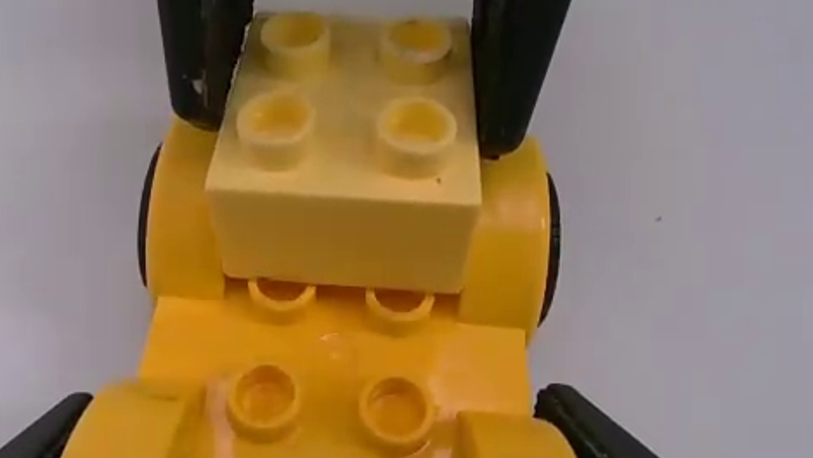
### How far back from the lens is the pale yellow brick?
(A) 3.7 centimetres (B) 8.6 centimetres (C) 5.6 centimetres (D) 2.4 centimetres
(B)

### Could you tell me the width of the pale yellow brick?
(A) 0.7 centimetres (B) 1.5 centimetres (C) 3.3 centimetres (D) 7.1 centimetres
(C)

